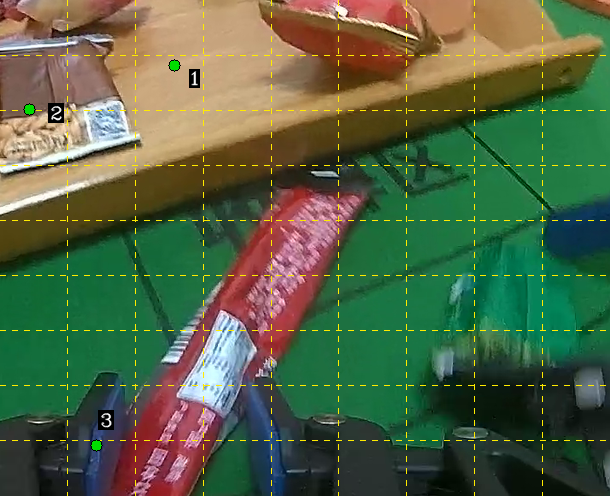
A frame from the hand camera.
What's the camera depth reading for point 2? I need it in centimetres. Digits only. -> 22.6
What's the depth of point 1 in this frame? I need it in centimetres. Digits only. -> 27.4
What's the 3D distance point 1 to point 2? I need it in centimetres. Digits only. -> 7.3
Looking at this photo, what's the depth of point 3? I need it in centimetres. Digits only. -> 10.2
